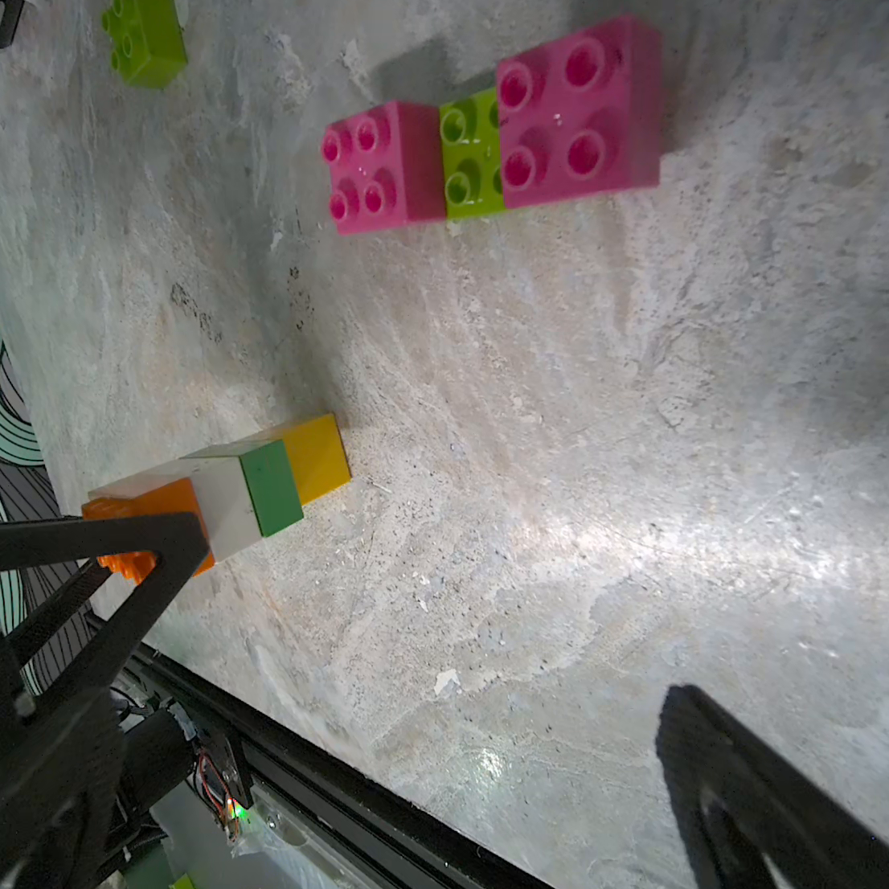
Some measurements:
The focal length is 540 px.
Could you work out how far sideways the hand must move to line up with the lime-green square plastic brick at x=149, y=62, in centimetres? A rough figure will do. left by 11 centimetres
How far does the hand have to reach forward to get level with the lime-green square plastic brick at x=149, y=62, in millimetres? 230 millimetres
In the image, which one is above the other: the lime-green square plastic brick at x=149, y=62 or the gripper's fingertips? the lime-green square plastic brick at x=149, y=62
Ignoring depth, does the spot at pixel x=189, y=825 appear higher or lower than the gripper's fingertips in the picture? lower
